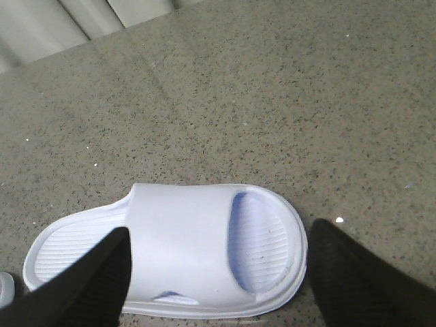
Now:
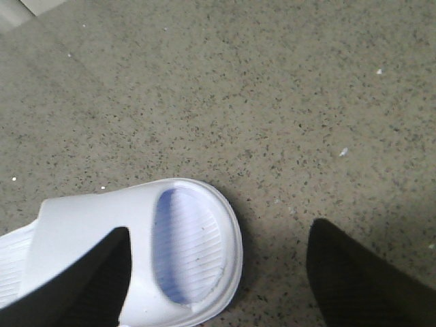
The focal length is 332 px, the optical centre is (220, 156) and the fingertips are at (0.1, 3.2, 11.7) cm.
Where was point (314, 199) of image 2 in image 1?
[376, 223]
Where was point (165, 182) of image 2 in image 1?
[238, 186]
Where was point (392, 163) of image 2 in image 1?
out of view
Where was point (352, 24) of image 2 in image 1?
[426, 70]
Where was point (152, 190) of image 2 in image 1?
[228, 190]
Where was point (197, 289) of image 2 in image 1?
[262, 282]
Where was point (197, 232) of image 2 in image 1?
[264, 234]
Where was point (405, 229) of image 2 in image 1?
out of view
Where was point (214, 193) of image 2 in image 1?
[284, 202]
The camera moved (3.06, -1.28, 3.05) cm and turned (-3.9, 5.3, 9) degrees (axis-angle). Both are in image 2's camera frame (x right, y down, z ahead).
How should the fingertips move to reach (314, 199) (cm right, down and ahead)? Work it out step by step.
Same point in image 1: (376, 223)
Lens distortion: small
Corrected for the turn = (376, 223) rotated by (3.9, -5.3, -9) degrees = (345, 176)
Disparity in x = 345 - 314 = 31 px
Pixels from centre = 345 - 220 = 125 px
Depth = (focal length × move right - pixels from centre × move ahead) / disparity = (332 × 3.06 - 125 × 3.05) / 31 = (1015.92 - 381.25) / 31 = 634.67 / 31 = 20.5 cm
Right of the camera = (x - centre x) × depth / focal length = (314 - 220) × 20.5 / 332 = 5.8 cm
Down from the camera = (y - centre y) × depth / focal length = (199 - 156) × 20.5 / 332 = 2.7 cm
From the fingertips = (right, down, depth) - fingertips = (5.8, 2.7, 20.5) - (0.1, 3.2, 11.7) = (5.7, -0.5, 8.8) cm
Between the fingers? no
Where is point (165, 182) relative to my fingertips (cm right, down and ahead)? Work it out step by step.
Same point in image 1: (238, 186)
Lens distortion: small
Corrected for the turn = (238, 186) rotated by (3.9, -5.3, -9) degrees = (210, 163)
Disparity in x = 210 - 165 = 45 px
Pixels from centre = 210 - 220 = -10 px
Depth = (focal length × move right - pixels from centre × move ahead) / disparity = (332 × 3.06 - (-10) × 3.05) / 45 = (1015.92 - (-30.5)) / 45 = 1046.42 / 45 = 23.3 cm
Right of the camera = (x - centre x) × depth / focal length = (165 - 220) × 23.3 / 332 = -3.9 cm
Down from the camera = (y - centre y) × depth / focal length = (182 - 156) × 23.3 / 332 = 1.8 cm
From the fingertips = (right, down, depth) - fingertips = (-3.9, 1.8, 23.3) - (0.1, 3.2, 11.7) = (-4.0, -1.4, 11.6) cm
Between the fingers? no
